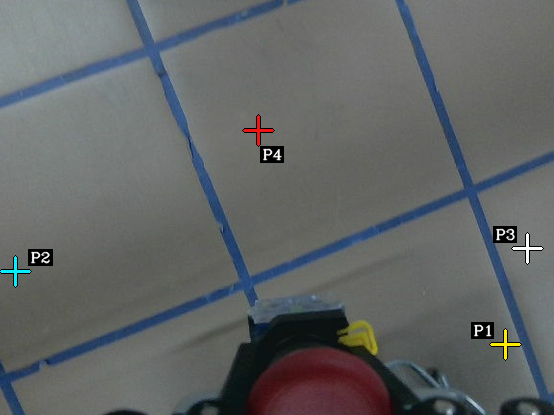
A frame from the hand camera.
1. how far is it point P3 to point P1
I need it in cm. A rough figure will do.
10cm.
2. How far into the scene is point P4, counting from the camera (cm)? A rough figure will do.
42cm.
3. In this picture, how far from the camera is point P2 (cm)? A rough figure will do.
40cm.
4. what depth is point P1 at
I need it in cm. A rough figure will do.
46cm.
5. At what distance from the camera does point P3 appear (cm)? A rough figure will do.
46cm.
